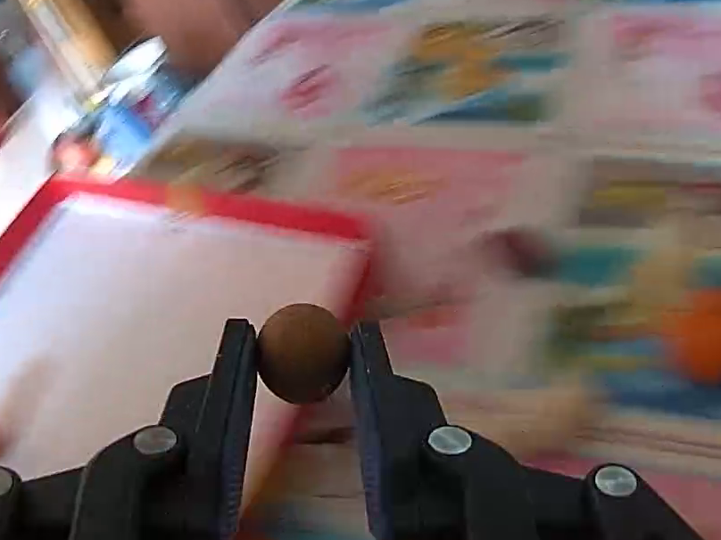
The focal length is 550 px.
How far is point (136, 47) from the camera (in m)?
2.004
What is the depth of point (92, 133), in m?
2.252
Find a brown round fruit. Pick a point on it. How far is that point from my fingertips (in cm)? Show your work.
Where the fingertips would meet: at (306, 344), depth ≈ 12.9 cm
Brown round fruit: at (305, 353), depth ≈ 11.0 cm
Ahead = object depth - fingertip depth = 11.0 - 12.9 = -1.9 cm
Right of the fingertips ≈ 0.0 cm
Down from the fingertips ≈ -0.4 cm
Distance = √(ahead² + right² + down²) = √((-1.9)² + 0.0² + (-0.4)²) = 1.9 cm
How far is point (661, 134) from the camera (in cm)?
23.7
